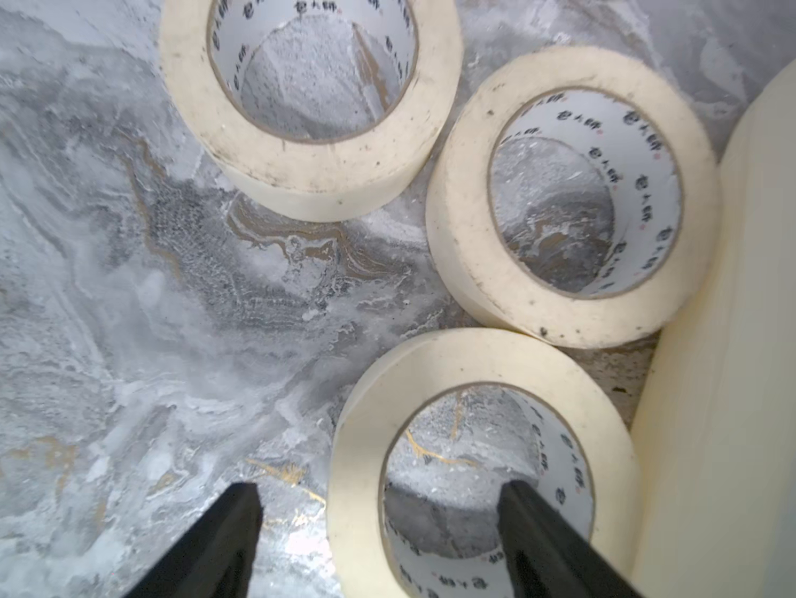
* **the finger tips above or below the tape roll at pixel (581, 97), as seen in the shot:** below
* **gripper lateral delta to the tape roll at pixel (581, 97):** right by 3.3in
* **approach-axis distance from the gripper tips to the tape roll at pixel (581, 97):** 4.2in
